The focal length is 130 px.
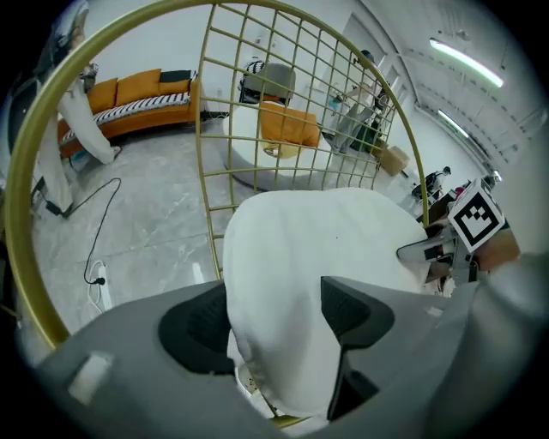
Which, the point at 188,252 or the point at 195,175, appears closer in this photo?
the point at 188,252

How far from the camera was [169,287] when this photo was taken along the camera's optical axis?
1.289 feet

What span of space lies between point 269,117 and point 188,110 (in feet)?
2.431

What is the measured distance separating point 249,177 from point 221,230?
1.211 ft

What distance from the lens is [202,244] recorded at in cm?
54.4

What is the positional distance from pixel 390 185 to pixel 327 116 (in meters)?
1.711

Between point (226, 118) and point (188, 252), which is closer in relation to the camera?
point (188, 252)

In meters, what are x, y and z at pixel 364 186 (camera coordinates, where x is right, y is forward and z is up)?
(1.130, 1.443, 0.396)

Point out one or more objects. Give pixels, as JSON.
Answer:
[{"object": "cushion", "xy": [317, 241]}]

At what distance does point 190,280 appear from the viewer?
0.443 meters

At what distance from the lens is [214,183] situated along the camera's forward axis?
0.771 m

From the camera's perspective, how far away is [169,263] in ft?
1.454

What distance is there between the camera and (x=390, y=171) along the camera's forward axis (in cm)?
249.5

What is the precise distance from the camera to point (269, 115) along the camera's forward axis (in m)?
0.856

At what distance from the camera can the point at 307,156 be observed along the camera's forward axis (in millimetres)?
876

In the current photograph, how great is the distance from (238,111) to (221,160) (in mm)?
413

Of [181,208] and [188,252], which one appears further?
[181,208]

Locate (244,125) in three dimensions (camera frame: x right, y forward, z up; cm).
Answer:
(-22.9, 79.0, 65.1)
